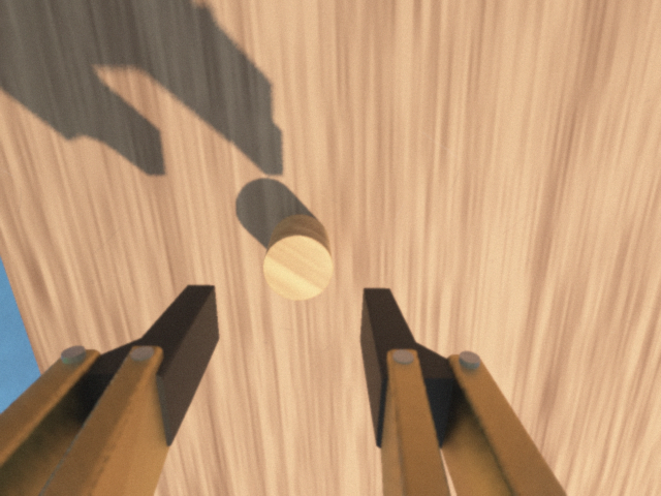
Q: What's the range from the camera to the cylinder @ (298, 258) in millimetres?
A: That's 172mm.
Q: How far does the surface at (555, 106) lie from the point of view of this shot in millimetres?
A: The surface at (555, 106) sits about 191mm away.
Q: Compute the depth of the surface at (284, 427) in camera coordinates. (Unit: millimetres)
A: Close to 249mm.
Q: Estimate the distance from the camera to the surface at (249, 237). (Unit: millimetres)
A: That's 206mm.
